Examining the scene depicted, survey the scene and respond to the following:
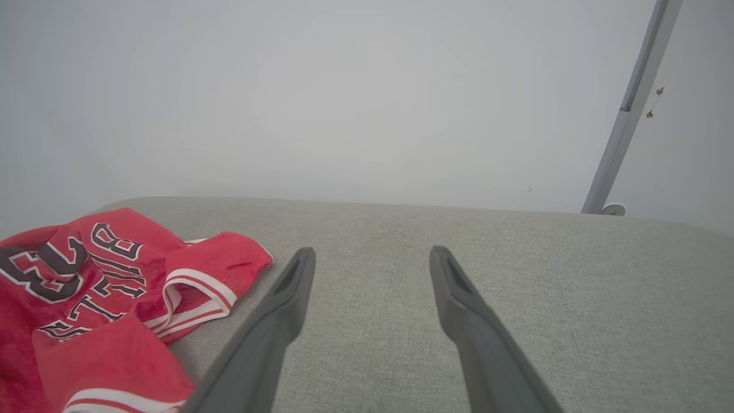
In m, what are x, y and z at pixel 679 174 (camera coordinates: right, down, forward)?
(0.597, -0.061, 0.513)

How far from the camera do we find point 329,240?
36.2cm

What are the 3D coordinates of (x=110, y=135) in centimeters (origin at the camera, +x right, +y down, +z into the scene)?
(-64.7, -17.9, 70.2)

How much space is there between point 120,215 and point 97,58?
538 millimetres

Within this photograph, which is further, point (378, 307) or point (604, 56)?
point (604, 56)

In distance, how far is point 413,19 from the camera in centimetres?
43.9

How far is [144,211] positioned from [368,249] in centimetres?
43.9

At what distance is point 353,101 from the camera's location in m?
0.526

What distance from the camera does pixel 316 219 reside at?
0.412 m

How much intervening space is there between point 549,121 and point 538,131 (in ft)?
0.070

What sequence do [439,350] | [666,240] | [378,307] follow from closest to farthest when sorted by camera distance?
[439,350]
[378,307]
[666,240]

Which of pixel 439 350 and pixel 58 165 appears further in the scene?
pixel 58 165

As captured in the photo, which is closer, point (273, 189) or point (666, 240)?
point (666, 240)

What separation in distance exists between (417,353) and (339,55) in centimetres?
46.7

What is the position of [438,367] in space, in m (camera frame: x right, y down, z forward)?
(0.056, 0.124, 0.216)

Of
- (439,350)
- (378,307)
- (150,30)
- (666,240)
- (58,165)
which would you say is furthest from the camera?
(58,165)

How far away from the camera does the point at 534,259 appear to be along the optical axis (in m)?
0.308

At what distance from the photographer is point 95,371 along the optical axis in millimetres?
194

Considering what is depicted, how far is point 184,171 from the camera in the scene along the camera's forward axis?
0.706 metres

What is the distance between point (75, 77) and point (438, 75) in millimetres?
818

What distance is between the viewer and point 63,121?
713mm

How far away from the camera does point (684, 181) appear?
51.6 centimetres

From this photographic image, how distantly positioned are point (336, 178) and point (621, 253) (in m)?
0.485
